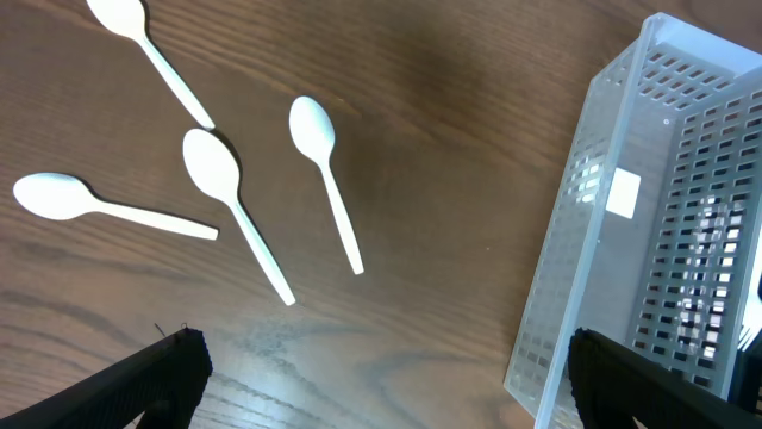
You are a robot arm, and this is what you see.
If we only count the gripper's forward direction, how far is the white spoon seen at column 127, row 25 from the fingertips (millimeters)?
~309 mm.
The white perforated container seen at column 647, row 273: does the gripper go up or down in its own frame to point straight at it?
Down.
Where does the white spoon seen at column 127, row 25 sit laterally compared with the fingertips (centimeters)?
22.8 cm to the left.
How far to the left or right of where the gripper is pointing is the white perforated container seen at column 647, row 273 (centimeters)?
25.0 cm to the right.
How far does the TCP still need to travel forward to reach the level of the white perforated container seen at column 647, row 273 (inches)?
~9.2 in.
